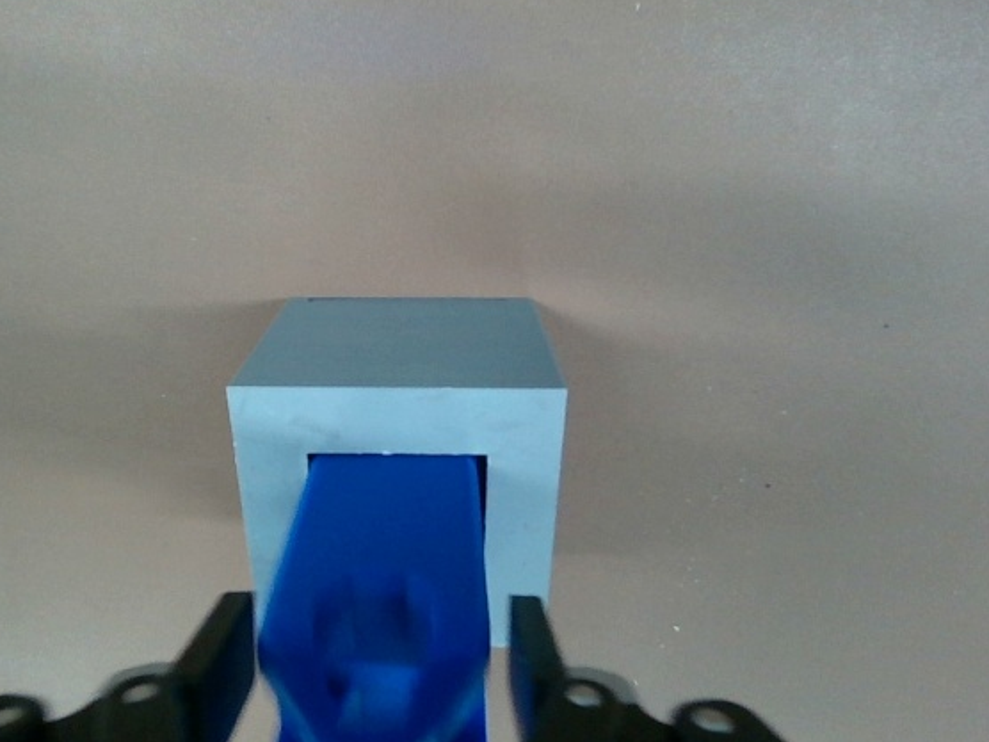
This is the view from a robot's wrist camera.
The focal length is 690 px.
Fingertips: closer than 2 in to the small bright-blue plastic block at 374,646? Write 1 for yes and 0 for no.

1

